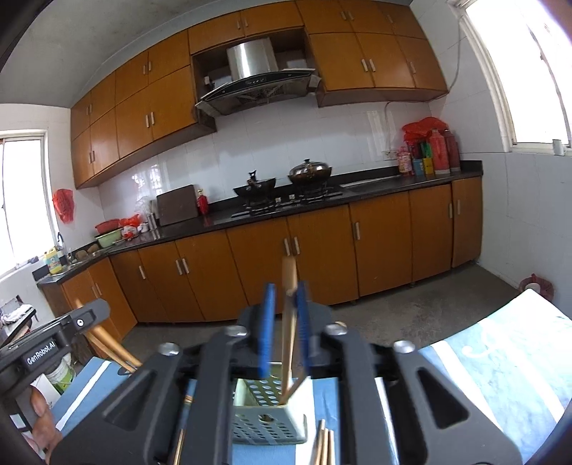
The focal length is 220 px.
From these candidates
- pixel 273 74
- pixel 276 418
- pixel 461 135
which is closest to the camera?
pixel 276 418

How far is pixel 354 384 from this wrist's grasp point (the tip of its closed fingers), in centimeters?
8.2

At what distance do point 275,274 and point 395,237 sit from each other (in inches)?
31.47

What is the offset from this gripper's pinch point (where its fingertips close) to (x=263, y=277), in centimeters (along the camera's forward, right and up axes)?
(125.5, -14.3, -24.7)

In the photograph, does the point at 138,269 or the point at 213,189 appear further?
the point at 213,189

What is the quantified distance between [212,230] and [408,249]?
1276mm

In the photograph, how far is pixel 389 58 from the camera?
1.143 meters

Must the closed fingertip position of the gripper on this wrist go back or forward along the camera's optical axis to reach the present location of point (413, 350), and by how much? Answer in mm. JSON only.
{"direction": "back", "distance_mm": 68}

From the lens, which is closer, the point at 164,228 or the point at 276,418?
the point at 276,418

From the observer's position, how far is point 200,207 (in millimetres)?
1768

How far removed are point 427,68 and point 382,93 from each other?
51.9cm

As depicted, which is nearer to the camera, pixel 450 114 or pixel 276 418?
pixel 276 418

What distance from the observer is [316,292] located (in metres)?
1.412

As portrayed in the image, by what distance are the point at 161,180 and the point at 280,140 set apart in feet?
3.830

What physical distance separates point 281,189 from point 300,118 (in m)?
0.626

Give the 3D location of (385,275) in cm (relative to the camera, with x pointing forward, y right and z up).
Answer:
(136.9, 67.2, -29.1)

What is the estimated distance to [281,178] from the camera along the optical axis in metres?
1.770

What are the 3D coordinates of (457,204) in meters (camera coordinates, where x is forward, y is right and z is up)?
(1.197, 1.203, 0.199)

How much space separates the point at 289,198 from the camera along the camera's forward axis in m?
1.457

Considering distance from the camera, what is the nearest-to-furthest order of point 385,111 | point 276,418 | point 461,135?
point 276,418
point 461,135
point 385,111

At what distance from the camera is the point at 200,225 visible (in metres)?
1.439

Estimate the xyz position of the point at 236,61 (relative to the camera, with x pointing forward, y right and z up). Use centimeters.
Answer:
(124.4, -36.1, 126.0)

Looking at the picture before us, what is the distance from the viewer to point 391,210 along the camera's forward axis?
124.6 centimetres

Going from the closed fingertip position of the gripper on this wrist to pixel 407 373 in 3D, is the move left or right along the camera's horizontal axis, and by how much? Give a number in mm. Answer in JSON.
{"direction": "right", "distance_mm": 37}

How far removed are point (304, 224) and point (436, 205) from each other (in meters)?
0.907

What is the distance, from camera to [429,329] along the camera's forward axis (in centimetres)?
98.0

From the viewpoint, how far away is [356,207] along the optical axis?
1.251 metres
